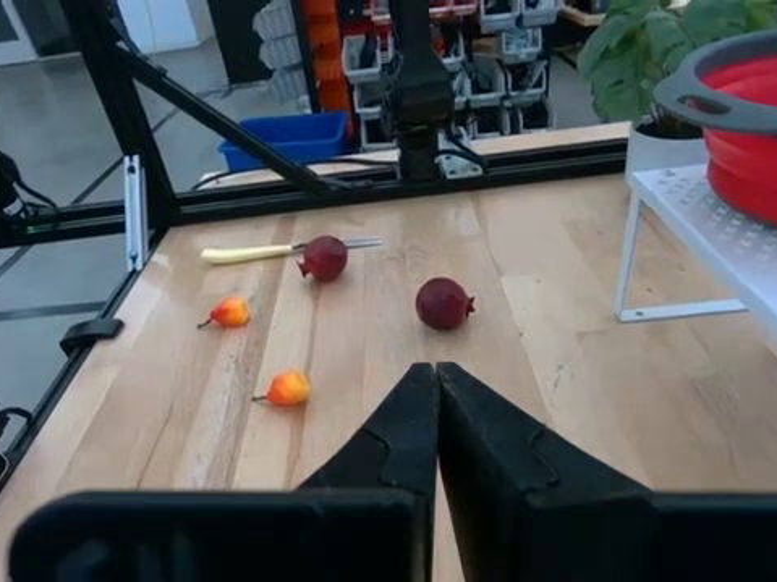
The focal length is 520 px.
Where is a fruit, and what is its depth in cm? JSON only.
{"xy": [444, 301], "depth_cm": 46.3}
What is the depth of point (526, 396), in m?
0.407
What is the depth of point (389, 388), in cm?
43.1
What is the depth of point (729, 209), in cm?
33.2
